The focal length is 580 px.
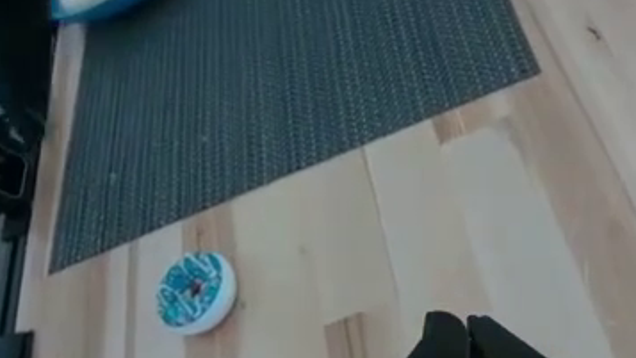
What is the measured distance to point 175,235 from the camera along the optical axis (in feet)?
1.284

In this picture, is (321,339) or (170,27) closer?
(321,339)

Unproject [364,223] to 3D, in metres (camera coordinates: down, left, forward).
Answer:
(0.025, -0.027, 0.321)

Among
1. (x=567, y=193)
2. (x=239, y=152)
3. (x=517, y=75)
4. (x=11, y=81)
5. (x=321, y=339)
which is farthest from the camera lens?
(x=239, y=152)

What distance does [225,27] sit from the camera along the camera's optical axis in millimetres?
483

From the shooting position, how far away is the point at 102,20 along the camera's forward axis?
58.6 centimetres

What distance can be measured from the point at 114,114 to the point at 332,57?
0.195m

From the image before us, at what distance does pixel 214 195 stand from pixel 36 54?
155 mm

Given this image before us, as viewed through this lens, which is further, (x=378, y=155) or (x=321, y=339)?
(x=378, y=155)

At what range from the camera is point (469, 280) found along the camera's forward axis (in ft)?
0.894

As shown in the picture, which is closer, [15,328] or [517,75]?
[517,75]

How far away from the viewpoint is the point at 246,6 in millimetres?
484

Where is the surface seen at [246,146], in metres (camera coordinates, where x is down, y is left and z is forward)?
(-0.020, 0.045, 0.401)

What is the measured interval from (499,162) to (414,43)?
113 millimetres

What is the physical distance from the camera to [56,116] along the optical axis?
1.771ft

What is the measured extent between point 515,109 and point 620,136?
59mm

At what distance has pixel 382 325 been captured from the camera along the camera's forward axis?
0.284 meters

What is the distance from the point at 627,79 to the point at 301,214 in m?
0.195

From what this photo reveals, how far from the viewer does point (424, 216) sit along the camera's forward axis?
0.304 metres

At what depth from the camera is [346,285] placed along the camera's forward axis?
0.307 metres

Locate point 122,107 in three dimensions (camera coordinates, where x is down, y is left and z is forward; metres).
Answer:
(-0.055, 0.152, 0.497)

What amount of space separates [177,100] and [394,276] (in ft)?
0.811

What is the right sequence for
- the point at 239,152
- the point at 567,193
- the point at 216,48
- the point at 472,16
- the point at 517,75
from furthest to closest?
the point at 216,48 → the point at 239,152 → the point at 472,16 → the point at 517,75 → the point at 567,193
